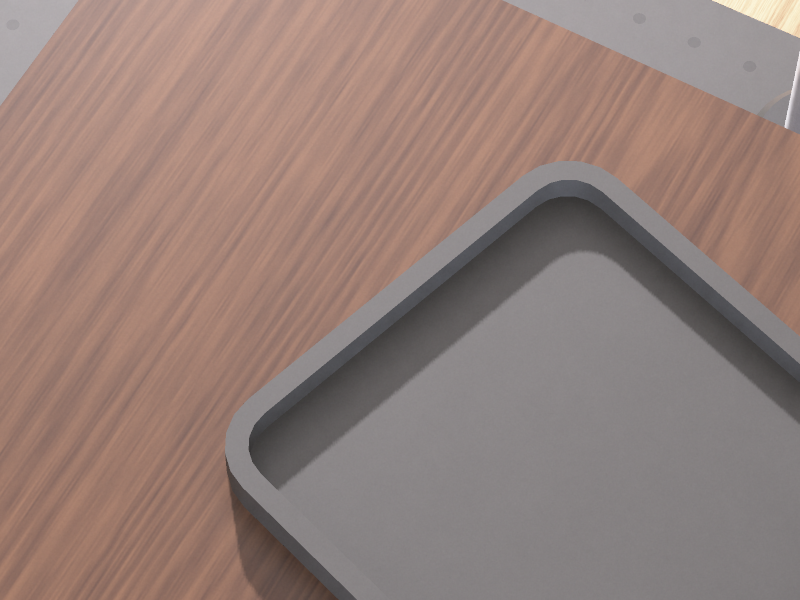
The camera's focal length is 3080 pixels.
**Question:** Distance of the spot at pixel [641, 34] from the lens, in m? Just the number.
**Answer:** 1.50

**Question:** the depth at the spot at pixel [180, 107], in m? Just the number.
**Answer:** 0.91

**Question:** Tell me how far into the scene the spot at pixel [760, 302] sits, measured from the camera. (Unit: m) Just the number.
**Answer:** 0.87

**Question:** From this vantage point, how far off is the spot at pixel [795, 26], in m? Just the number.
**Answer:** 2.52

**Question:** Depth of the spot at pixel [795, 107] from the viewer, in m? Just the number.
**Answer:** 1.38

